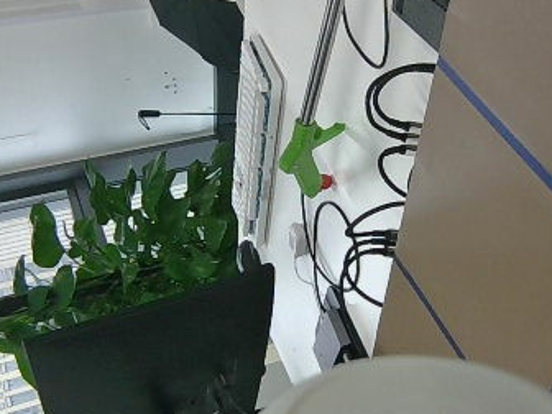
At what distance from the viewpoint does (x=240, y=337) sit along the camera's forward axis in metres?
1.066

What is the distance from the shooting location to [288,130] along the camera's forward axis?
4.031 ft

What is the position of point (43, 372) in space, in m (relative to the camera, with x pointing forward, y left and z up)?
(0.946, 0.279, -0.199)

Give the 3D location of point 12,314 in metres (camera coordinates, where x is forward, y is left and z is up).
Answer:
(2.900, 0.967, -0.396)

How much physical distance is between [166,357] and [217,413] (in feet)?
0.545

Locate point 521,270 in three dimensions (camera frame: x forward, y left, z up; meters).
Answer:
(0.575, -0.188, -0.049)

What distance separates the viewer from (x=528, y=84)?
51.8 centimetres

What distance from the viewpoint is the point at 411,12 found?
731mm

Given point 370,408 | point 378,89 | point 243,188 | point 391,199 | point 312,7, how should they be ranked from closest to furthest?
point 370,408 < point 378,89 < point 391,199 < point 312,7 < point 243,188

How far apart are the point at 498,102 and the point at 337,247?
59.8 centimetres

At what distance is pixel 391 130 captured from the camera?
2.579ft

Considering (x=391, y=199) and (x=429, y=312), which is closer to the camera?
(x=429, y=312)

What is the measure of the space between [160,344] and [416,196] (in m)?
0.443

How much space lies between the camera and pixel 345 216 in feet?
3.540

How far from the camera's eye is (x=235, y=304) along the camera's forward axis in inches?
39.68

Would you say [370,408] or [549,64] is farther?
[549,64]

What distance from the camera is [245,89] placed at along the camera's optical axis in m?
1.319

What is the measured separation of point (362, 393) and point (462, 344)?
0.569 metres

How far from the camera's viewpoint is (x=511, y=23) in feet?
1.707

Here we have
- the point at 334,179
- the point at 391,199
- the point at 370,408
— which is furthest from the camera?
the point at 334,179

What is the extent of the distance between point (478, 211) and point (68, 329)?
0.523 metres

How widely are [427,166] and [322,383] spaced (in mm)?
543

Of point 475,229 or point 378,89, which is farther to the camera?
point 378,89
